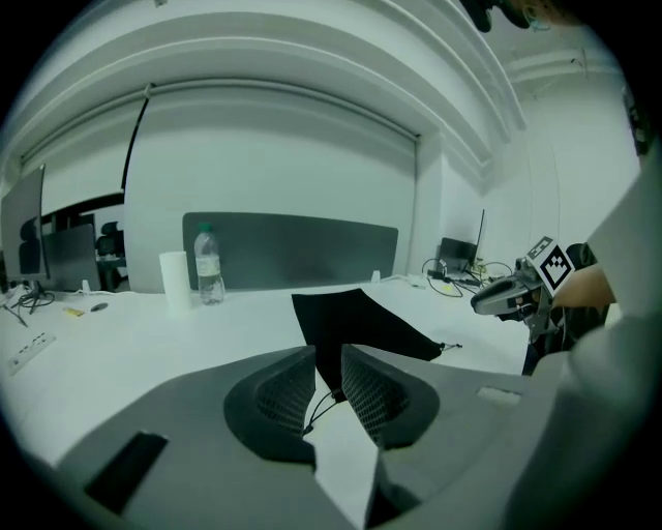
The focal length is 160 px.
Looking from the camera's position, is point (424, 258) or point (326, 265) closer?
point (326, 265)

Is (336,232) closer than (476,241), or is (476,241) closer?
(336,232)

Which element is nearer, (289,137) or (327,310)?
(327,310)

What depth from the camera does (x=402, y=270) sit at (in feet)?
3.686

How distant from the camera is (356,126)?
0.732 metres

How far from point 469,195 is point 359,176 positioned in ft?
3.598

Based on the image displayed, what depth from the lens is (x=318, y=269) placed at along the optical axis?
0.556 metres

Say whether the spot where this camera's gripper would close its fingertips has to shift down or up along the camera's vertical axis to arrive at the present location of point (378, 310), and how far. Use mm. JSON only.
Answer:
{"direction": "down", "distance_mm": 68}

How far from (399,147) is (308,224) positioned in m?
0.959

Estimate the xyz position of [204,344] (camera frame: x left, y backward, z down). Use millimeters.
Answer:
(241, -230, 146)

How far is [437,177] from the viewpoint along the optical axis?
2.812ft

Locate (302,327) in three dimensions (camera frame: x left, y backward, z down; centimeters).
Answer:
(6.4, -32.6, 13.3)

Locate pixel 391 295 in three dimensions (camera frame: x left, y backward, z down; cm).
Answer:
(-22.3, -55.8, 10.7)

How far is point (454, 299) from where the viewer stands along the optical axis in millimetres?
543

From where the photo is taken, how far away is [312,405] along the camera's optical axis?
163mm

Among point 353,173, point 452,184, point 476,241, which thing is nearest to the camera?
point 353,173

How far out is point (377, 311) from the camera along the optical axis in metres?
0.415

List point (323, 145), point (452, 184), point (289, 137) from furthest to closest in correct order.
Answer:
point (452, 184) → point (323, 145) → point (289, 137)

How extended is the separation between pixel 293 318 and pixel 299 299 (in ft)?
0.290

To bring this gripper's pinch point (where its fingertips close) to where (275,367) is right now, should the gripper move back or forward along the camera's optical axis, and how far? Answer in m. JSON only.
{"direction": "back", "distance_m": 0.039}

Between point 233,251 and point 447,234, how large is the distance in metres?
1.249

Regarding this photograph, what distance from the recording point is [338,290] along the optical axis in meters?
0.562

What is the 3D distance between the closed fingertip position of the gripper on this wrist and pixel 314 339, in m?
0.207

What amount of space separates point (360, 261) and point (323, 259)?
16.1 centimetres

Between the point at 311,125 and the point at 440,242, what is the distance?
1045mm

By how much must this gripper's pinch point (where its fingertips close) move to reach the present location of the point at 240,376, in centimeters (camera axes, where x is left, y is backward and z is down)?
(5.0, 5.2, -0.3)

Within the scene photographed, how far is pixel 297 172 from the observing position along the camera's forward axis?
0.674m
